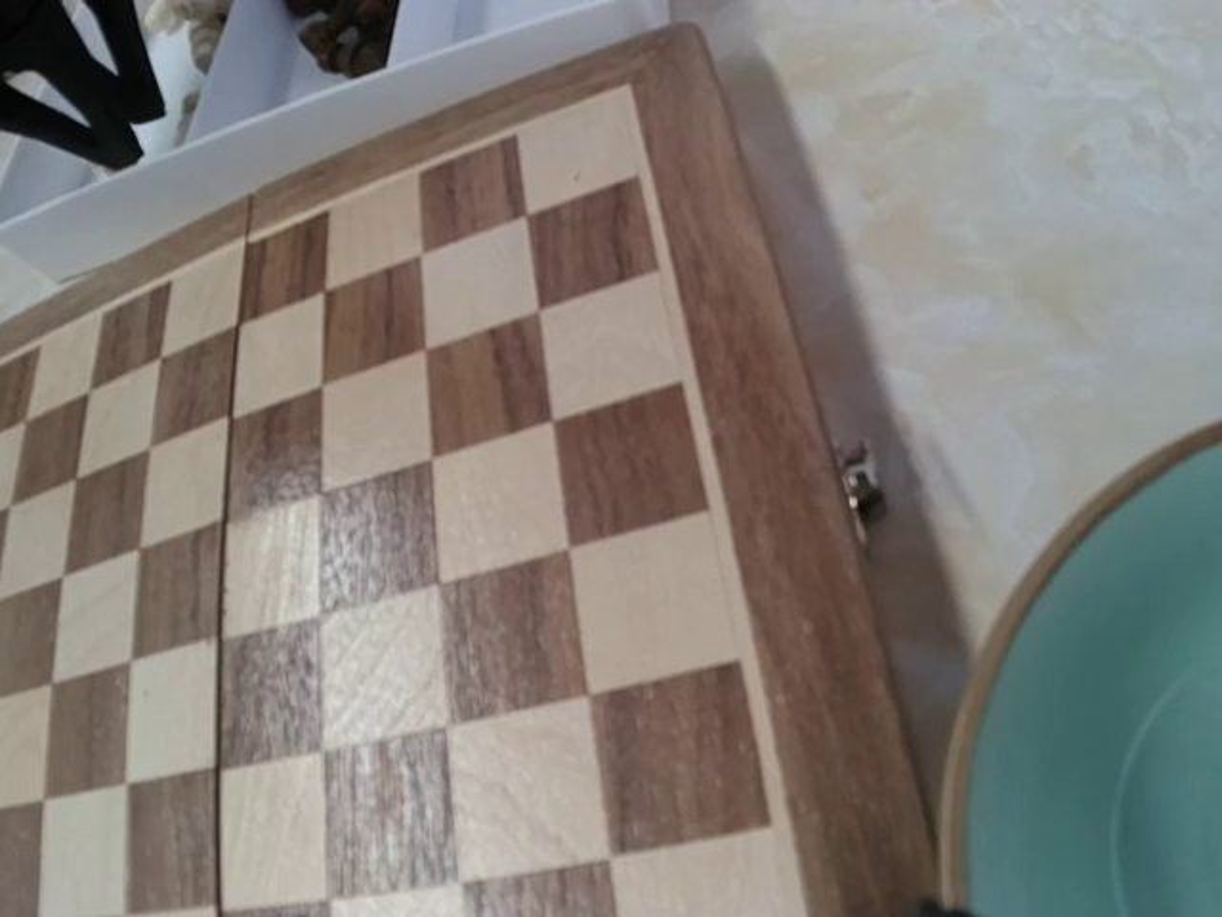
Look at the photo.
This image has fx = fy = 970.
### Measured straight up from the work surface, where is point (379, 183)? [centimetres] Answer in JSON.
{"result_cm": 2.5}

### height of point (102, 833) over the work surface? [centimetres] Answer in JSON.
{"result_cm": 2.4}

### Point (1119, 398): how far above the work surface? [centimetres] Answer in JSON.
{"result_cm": 0.0}

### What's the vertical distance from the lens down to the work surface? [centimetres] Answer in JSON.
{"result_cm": 19.5}

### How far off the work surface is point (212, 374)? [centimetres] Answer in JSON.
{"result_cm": 2.5}

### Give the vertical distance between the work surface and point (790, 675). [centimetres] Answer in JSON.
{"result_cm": 2.4}

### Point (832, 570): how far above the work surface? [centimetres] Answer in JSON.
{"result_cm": 2.4}

